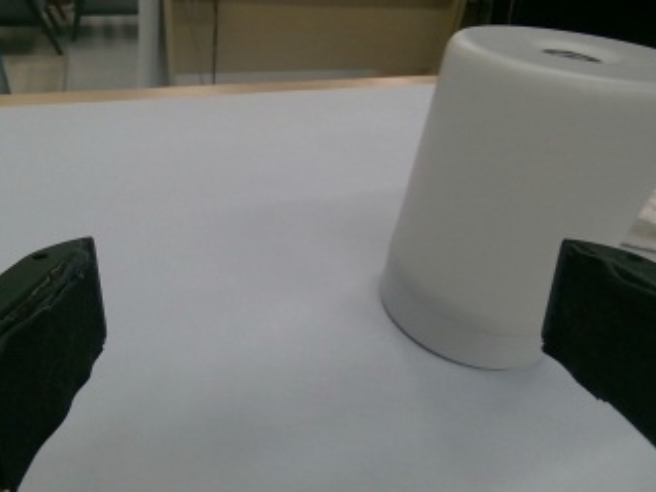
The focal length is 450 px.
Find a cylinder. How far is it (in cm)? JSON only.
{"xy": [529, 193], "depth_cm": 15.2}
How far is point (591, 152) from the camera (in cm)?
14.1
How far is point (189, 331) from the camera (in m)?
0.205
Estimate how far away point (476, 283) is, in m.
0.175
